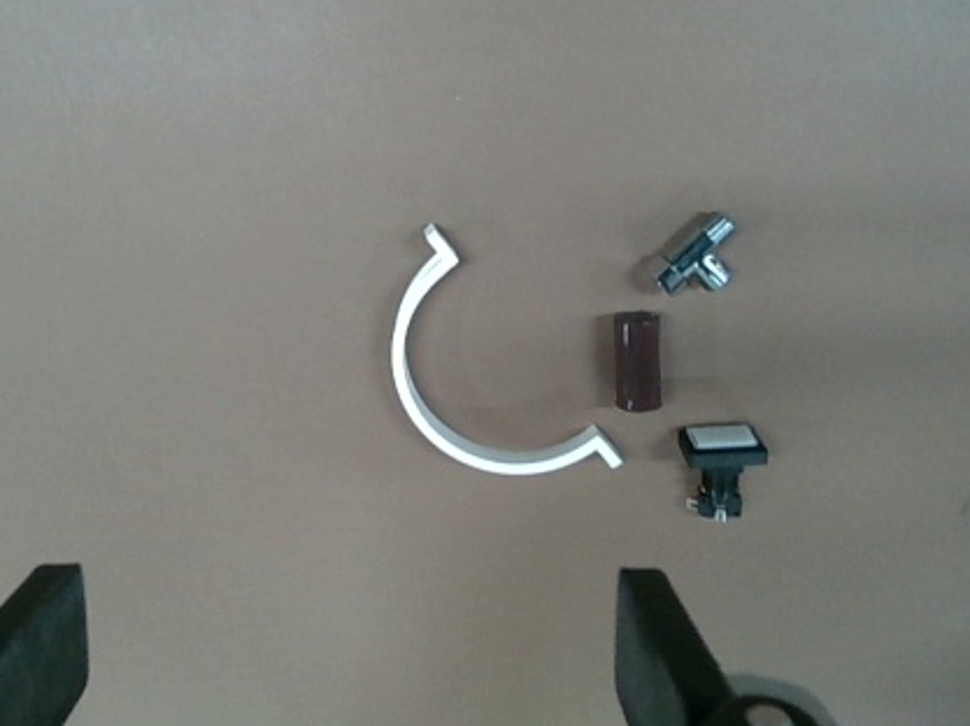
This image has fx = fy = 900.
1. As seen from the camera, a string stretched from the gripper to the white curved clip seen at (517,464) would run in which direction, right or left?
right
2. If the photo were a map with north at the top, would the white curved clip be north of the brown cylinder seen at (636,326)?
no
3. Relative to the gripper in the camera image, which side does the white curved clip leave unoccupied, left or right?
left
